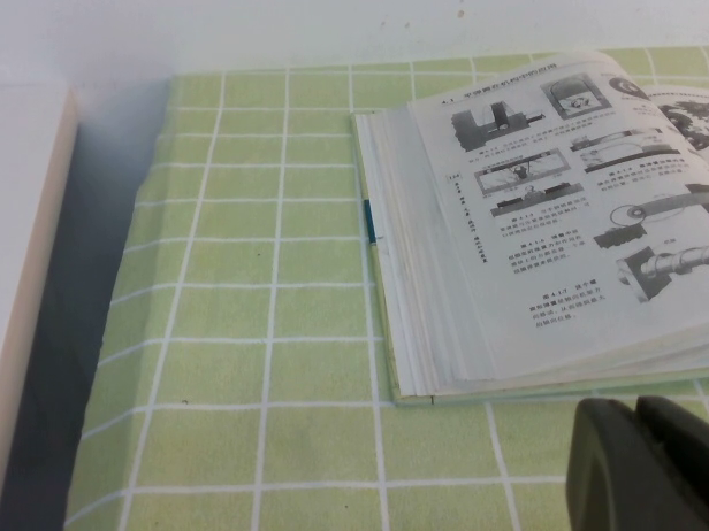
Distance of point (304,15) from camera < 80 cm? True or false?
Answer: True.
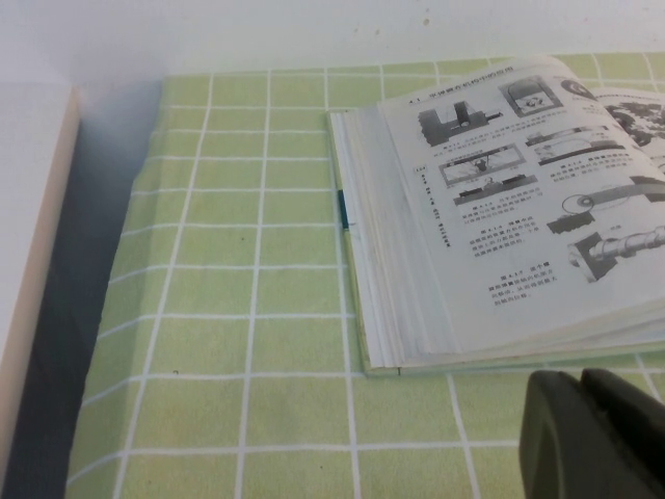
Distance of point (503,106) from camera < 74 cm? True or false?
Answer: True.
